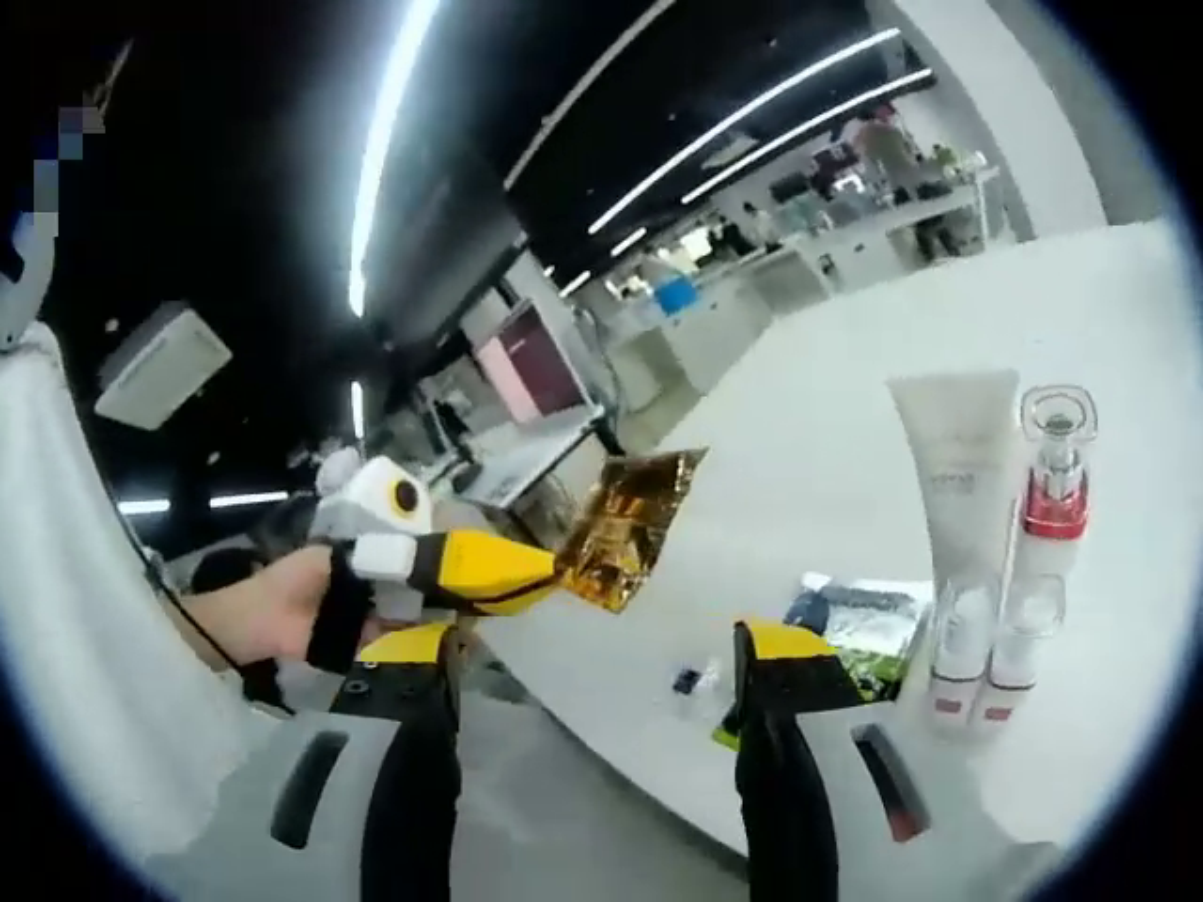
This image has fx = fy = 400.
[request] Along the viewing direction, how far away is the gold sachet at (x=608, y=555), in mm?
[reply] 138 mm
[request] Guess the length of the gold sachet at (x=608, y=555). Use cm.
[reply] 5.9 cm
